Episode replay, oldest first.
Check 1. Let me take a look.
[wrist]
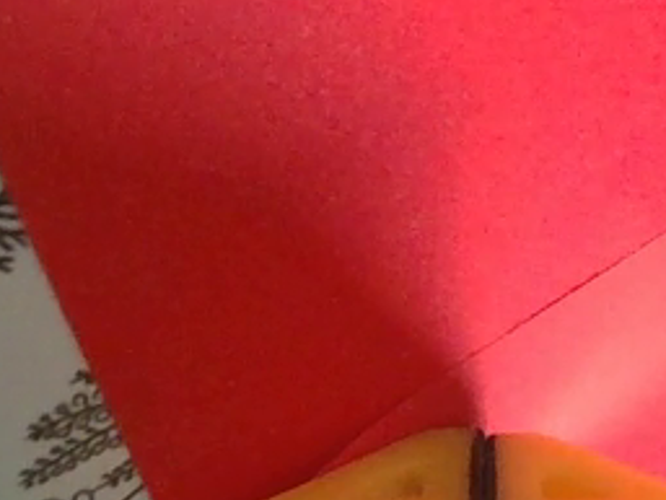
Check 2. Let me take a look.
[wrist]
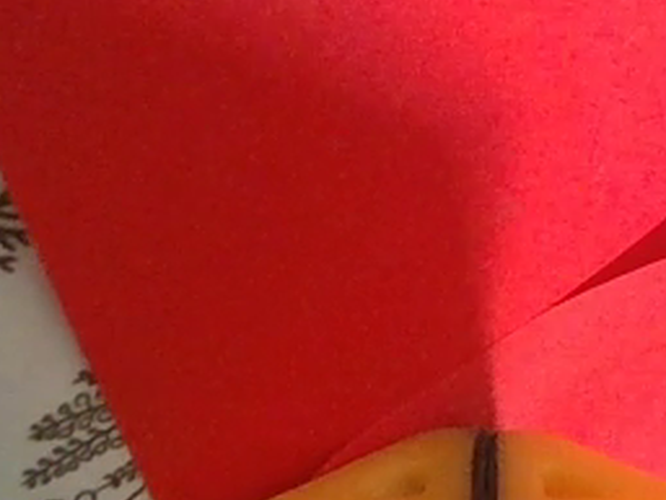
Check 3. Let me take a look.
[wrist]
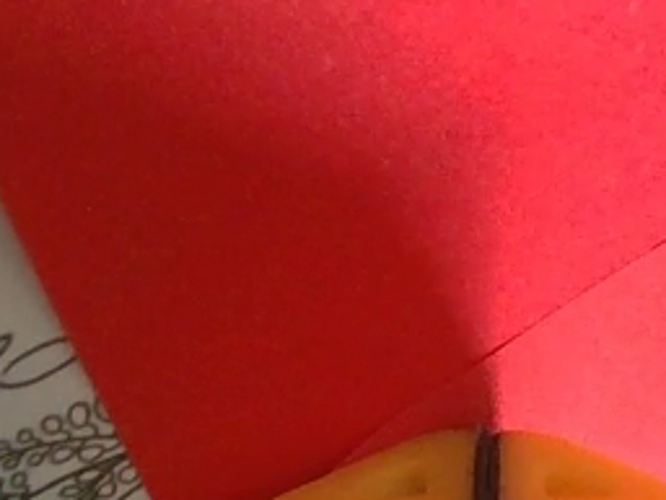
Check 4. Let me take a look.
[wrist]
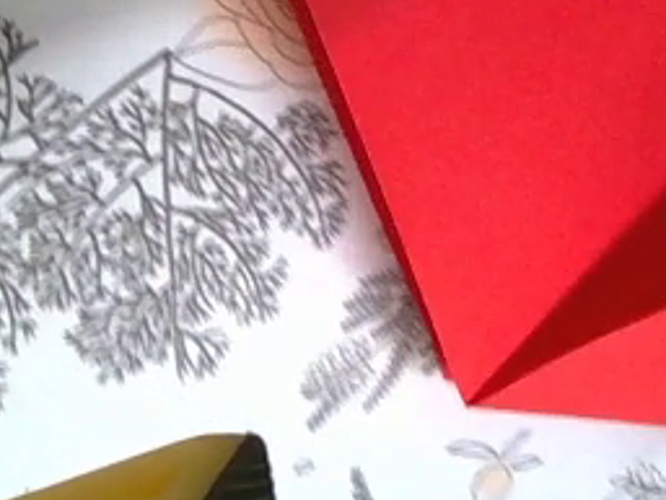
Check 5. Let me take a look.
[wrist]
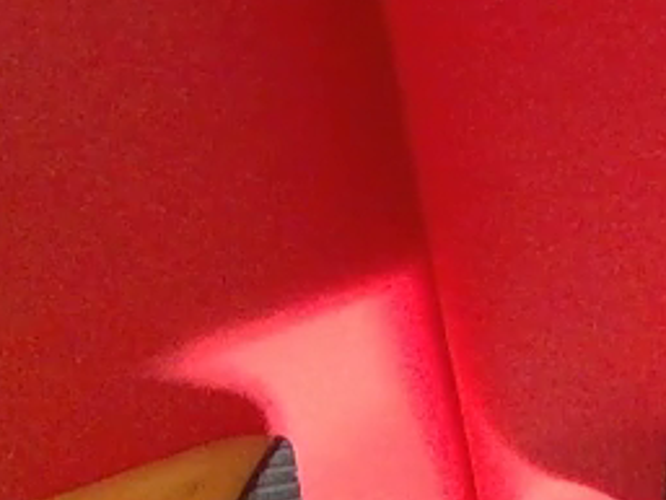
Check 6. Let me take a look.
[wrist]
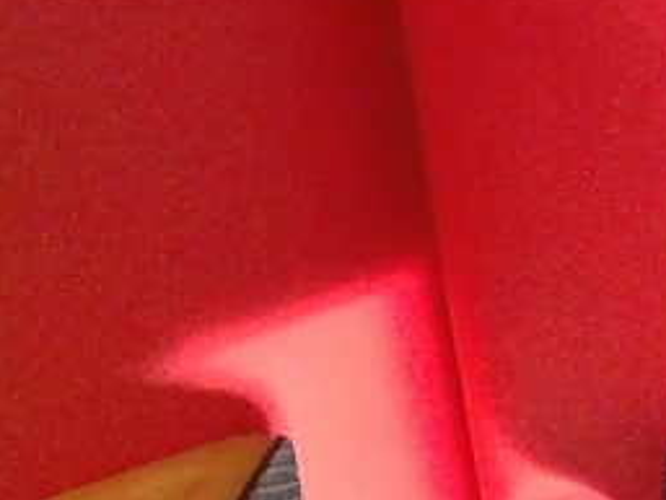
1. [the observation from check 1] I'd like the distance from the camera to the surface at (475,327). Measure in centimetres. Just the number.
8.9
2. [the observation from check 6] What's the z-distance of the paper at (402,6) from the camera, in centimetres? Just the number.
8.3
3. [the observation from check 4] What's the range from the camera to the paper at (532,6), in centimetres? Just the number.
15.7
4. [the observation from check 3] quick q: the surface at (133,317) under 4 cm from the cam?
No.
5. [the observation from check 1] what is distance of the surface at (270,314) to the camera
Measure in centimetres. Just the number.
7.6
